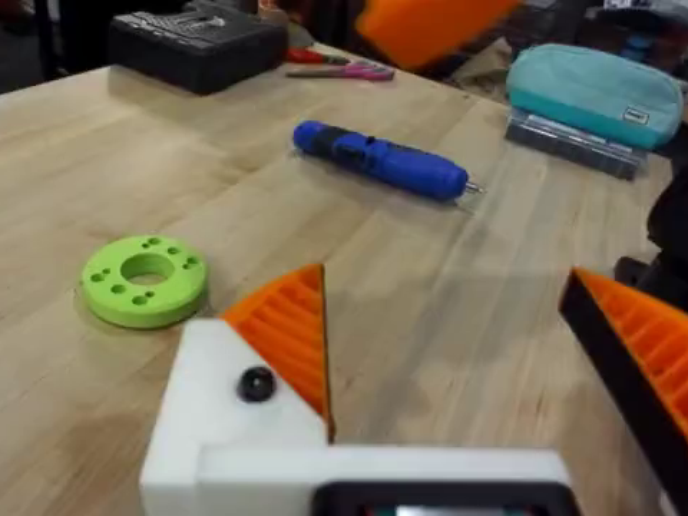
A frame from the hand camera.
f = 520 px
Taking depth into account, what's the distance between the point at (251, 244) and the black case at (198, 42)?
36.9 centimetres
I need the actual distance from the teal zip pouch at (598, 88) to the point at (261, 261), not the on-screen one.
60.1 centimetres
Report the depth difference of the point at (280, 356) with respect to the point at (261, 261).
-28.7 centimetres
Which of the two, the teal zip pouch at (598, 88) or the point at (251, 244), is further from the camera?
The teal zip pouch at (598, 88)
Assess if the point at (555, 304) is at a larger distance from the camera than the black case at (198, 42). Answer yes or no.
No
